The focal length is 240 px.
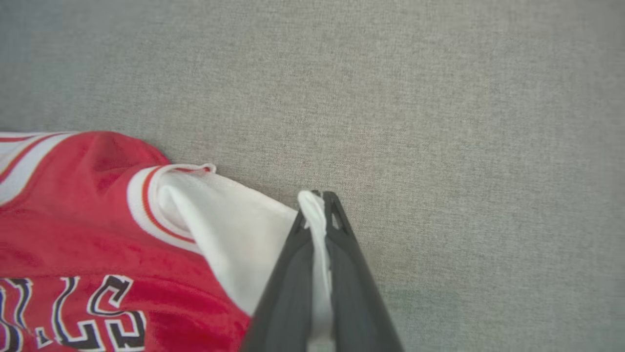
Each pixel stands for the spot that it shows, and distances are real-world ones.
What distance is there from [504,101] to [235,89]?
0.187m

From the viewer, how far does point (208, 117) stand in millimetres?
166

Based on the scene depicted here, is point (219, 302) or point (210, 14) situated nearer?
point (219, 302)

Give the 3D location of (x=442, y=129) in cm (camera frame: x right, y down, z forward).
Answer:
(8.7, -3.0, 15.9)

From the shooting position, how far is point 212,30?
177mm

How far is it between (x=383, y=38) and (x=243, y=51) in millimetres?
101

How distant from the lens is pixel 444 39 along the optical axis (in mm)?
169

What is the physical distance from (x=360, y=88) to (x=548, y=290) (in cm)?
18.0

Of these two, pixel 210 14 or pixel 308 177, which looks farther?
pixel 210 14

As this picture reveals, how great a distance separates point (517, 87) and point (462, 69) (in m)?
0.041

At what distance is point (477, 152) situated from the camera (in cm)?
15.7

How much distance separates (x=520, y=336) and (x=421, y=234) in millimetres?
91

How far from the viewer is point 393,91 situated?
0.537 feet

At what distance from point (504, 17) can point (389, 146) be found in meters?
0.136

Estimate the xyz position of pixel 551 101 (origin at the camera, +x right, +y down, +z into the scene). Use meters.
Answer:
(0.168, -0.051, 0.161)

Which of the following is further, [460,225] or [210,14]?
[210,14]

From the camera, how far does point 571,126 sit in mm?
158

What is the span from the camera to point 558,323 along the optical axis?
145 mm

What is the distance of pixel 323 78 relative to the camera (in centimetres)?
16.7

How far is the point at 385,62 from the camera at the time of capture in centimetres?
16.7

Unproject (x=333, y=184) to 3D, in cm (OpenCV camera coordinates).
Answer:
(1.4, 0.6, 15.7)
